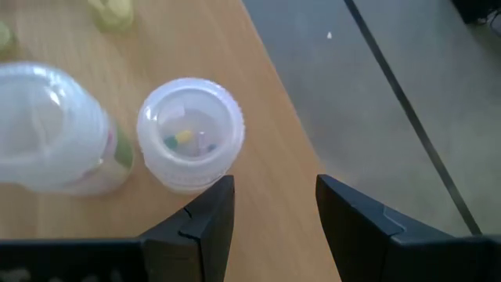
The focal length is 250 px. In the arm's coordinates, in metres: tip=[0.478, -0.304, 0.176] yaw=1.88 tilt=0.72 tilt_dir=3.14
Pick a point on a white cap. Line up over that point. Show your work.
White cap: at (52, 117)
Going straight down, the gripper lands at: (260, 192)
Error right in the picture ≈ -0.075 m
Error up in the picture ≈ 0.010 m
Picture right, in the arm's axes = (cos(yaw), sin(yaw)) = (cos(1.88), sin(1.88)) = (-0.304, 0.953)
Picture up, in the arm's axes = (-sin(yaw), cos(yaw)) = (-0.953, -0.304)
Move = error right · picture right + error up · picture up = -0.075 · (-0.304, 0.953) + 0.010 · (-0.953, -0.304) = (0.013, -0.075) m
New position = tip + move = (0.478, -0.304) + (0.013, -0.075) = (0.491, -0.379) m
Distance to move = √(0.013² + (-0.075)²) = 0.076 m
Lined up already (within 0.02 m)? 0.076 ≥ 0.02, so no
